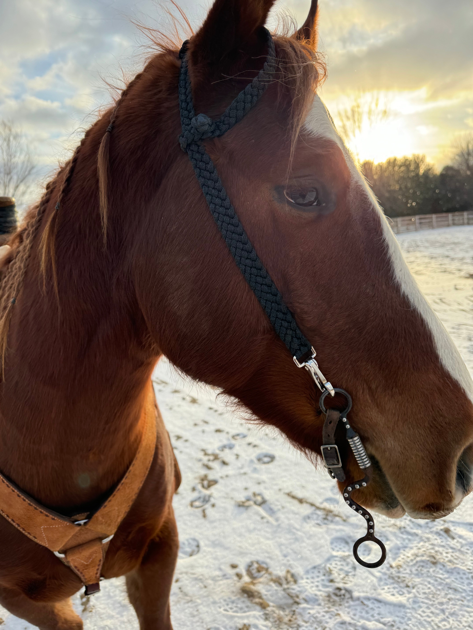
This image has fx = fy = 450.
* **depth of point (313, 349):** 50.4 cm
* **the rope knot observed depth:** 50.5 cm
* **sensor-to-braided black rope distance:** 49.8 cm
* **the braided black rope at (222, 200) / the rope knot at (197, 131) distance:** 8.3 cm
